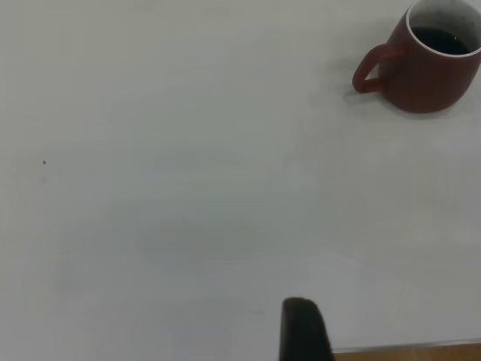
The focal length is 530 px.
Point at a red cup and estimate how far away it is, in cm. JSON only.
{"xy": [428, 59], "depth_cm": 51.5}
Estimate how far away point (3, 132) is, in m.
0.562
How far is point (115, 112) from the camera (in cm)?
57.4
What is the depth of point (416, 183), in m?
0.535
